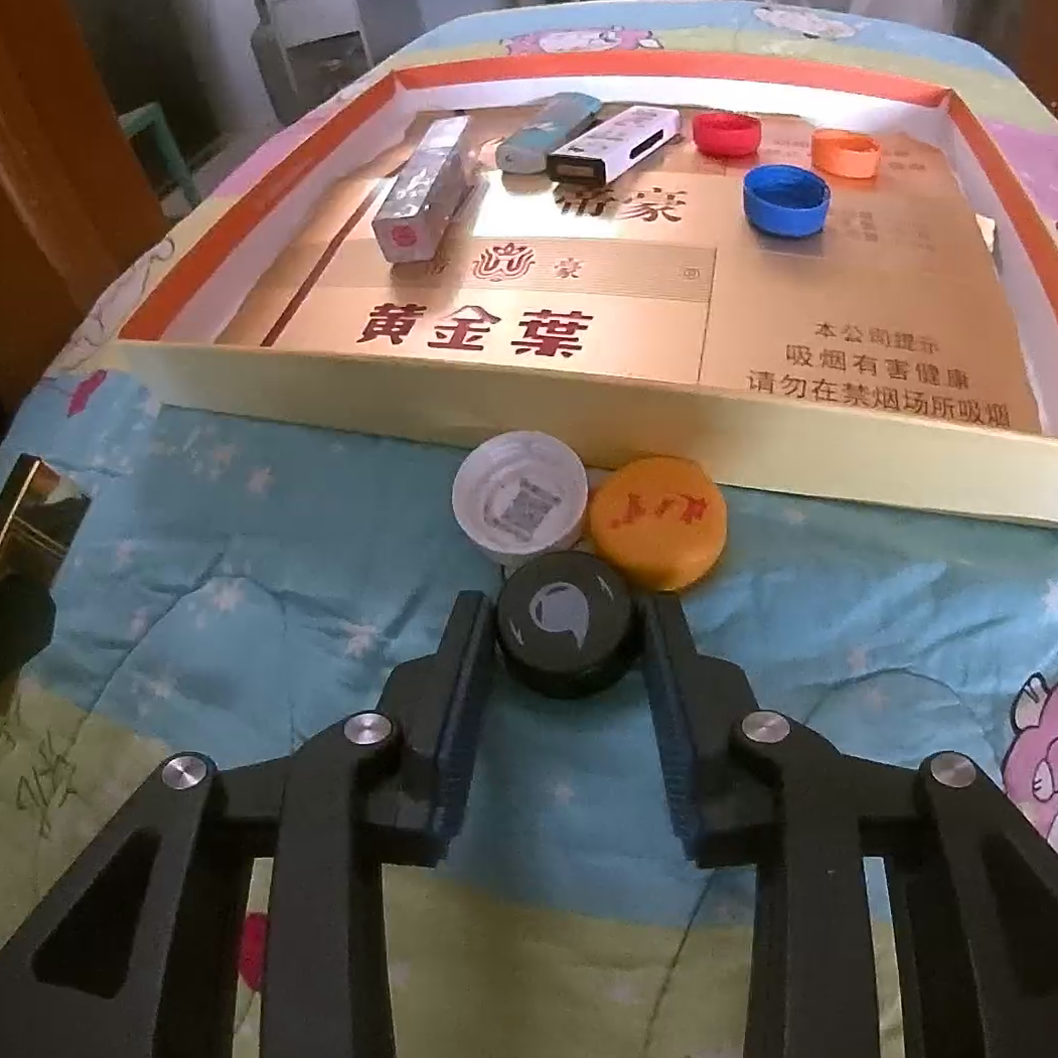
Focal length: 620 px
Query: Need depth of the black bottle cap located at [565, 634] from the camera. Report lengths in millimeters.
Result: approx. 116 millimeters
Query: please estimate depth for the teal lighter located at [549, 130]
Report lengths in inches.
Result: approx. 9.6 inches
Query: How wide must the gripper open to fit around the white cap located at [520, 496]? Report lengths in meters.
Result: approx. 0.031 meters
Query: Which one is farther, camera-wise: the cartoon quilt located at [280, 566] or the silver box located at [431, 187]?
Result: the silver box
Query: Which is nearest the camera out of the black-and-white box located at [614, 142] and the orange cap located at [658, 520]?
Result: the orange cap
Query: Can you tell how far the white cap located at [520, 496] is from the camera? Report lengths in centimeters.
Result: approx. 13.8 centimeters
